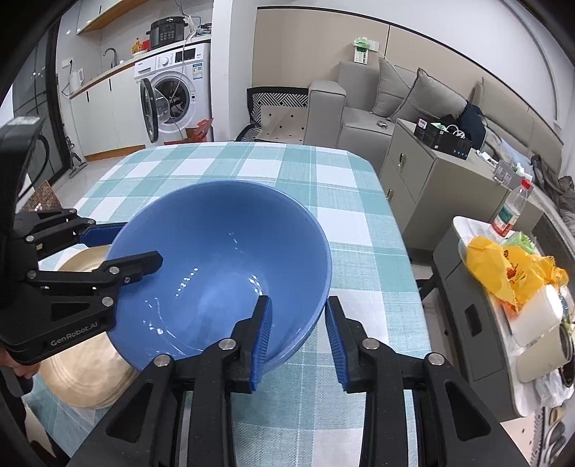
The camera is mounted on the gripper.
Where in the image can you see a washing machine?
(172, 89)
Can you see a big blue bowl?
yes
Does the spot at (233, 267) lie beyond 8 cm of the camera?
yes
